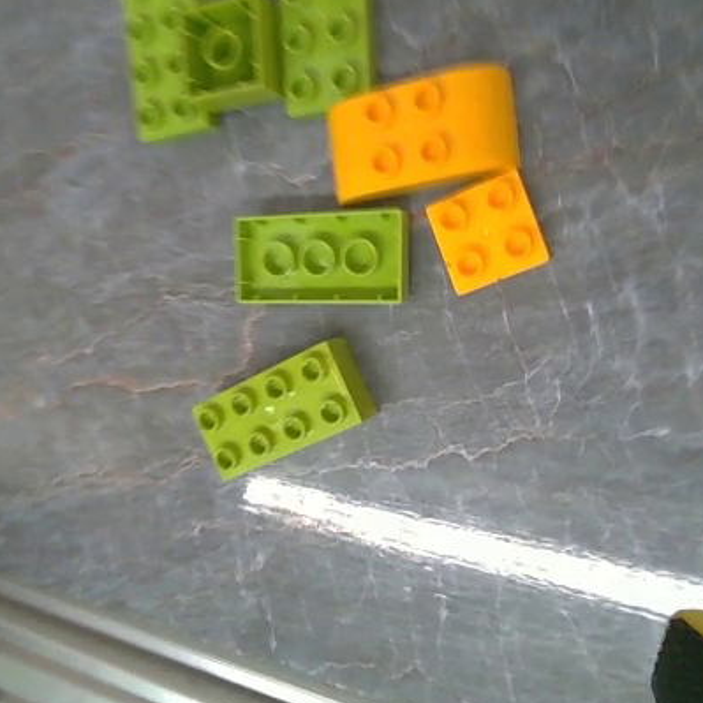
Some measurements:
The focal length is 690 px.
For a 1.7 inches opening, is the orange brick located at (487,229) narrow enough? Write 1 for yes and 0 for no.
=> 1
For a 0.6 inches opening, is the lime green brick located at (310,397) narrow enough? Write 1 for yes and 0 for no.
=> 0
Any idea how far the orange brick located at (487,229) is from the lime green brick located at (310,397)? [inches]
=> Approx. 3 inches
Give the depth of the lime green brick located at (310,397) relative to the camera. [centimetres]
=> Approx. 25 centimetres
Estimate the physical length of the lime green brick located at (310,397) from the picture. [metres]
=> Approx. 0.07 metres
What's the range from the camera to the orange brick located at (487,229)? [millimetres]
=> Approx. 223 millimetres
